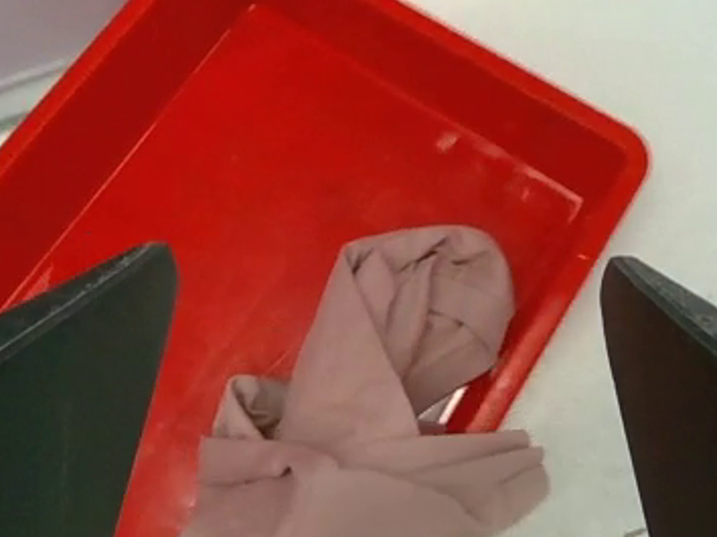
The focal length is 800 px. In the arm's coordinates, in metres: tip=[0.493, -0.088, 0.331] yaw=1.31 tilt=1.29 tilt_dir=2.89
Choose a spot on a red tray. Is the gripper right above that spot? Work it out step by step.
Red tray: at (274, 90)
Where the gripper would land: (421, 417)
Error right in the picture: about -0.097 m
Error up in the picture: about 0.206 m
Picture right, in the arm's axes = (cos(yaw), sin(yaw)) = (cos(1.31), sin(1.31)) = (0.258, 0.966)
Picture up, in the arm's axes = (-sin(yaw), cos(yaw)) = (-0.966, 0.258)
Move = error right * picture right + error up * picture up = -0.097 * (0.258, 0.966) + 0.206 * (-0.966, 0.258) = (-0.224, -0.041) m
Target = tip + move = (0.493, -0.088) + (-0.224, -0.041) = (0.269, -0.129) m
Length of the move = sqrt((-0.224)^2 + (-0.041)^2) = 0.228 m
Lined up (within 0.02 m)? 0.228 >= 0.02, so no
